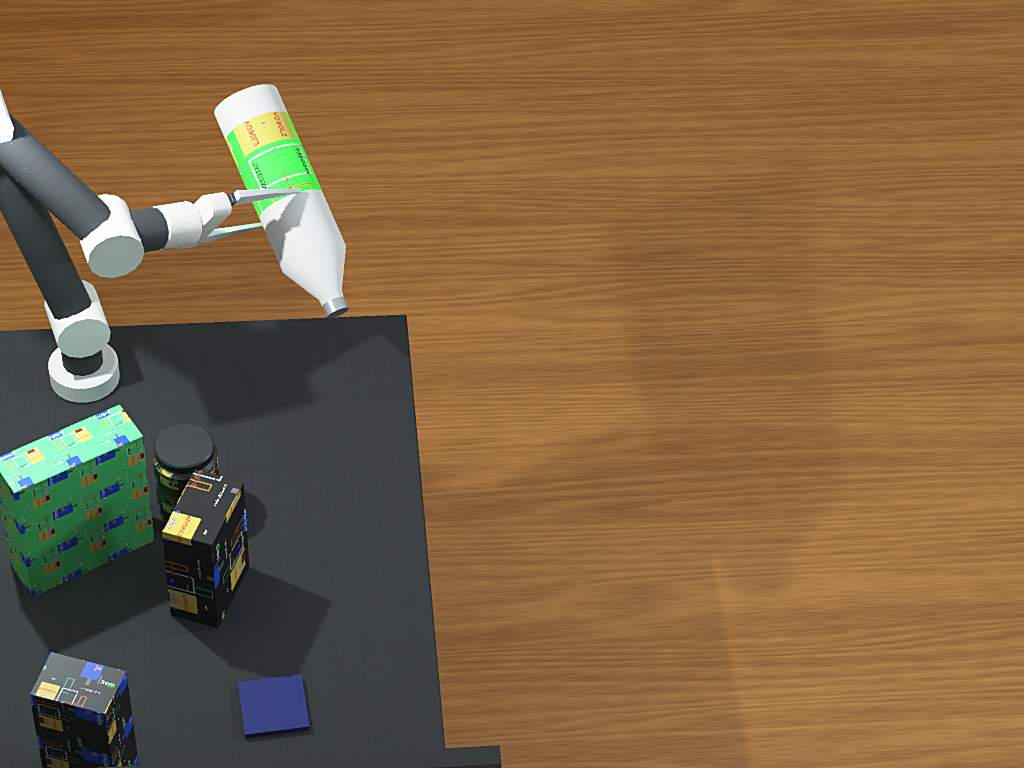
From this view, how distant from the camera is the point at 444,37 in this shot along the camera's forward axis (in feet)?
15.55

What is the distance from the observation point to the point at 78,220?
293.7 cm

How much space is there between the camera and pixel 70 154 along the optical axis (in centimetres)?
447.1

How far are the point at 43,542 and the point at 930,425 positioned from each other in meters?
1.71

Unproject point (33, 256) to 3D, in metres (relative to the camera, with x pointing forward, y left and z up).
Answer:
(3.039, 0.593, 0.158)

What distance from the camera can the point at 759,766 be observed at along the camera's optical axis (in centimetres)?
362.1

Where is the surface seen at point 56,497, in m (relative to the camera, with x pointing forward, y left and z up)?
(2.912, 0.541, -0.135)

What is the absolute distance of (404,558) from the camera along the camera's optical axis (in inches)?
120.94

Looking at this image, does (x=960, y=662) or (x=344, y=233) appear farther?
(x=344, y=233)

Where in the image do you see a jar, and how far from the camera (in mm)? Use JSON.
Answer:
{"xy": [180, 462], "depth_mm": 3009}

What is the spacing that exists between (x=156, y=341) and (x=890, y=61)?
1958mm

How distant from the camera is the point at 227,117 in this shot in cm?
316.5

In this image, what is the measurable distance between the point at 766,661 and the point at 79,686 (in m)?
1.36

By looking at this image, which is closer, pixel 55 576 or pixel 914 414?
pixel 55 576

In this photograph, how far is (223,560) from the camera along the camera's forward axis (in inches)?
115.45

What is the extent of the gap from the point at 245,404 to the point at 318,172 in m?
1.29

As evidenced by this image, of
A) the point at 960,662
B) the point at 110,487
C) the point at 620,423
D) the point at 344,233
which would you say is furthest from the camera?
the point at 344,233

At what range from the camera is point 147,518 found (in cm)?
303.8
